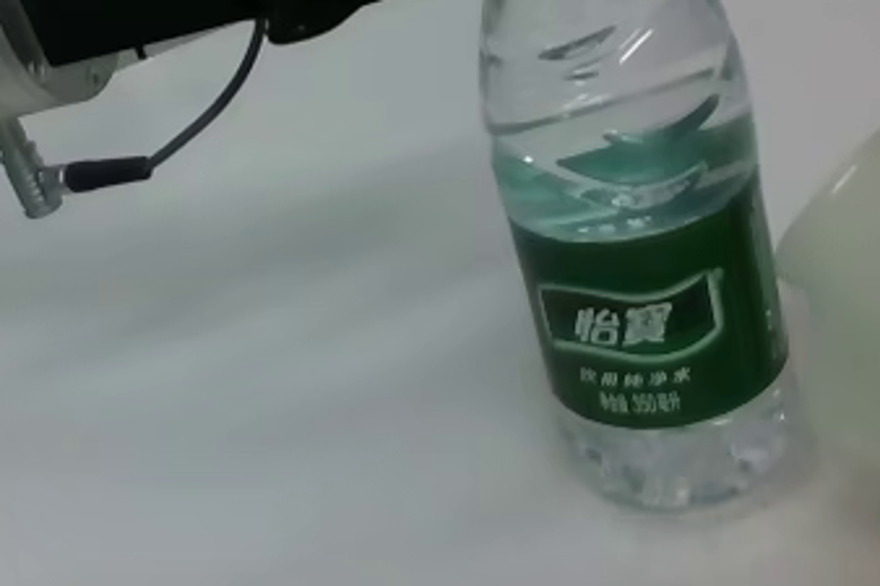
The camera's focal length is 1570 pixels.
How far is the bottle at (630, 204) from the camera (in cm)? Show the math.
Real size: about 5.4 cm
Endpoints: (513, 228), (756, 180)
Size in pixels = sqrt((756 - 513)^2 + (228 - 180)^2) = 248 px
Depth = focal length * real size / size in pixels = 1570 * 5.4 / 248 = 34.2 cm
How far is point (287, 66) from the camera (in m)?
0.705
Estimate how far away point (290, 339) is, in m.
0.517
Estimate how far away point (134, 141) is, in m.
0.685
